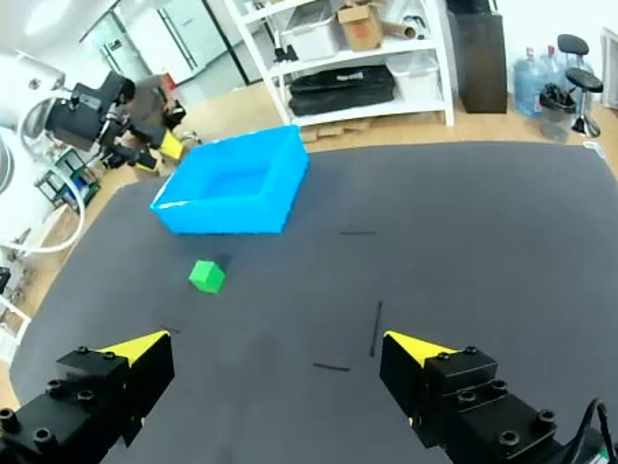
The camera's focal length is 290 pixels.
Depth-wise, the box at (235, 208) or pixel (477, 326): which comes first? pixel (477, 326)
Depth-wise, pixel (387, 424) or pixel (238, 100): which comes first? pixel (387, 424)
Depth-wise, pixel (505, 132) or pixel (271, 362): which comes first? pixel (271, 362)
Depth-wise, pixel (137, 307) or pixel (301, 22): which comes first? pixel (137, 307)
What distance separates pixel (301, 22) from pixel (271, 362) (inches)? 67.7
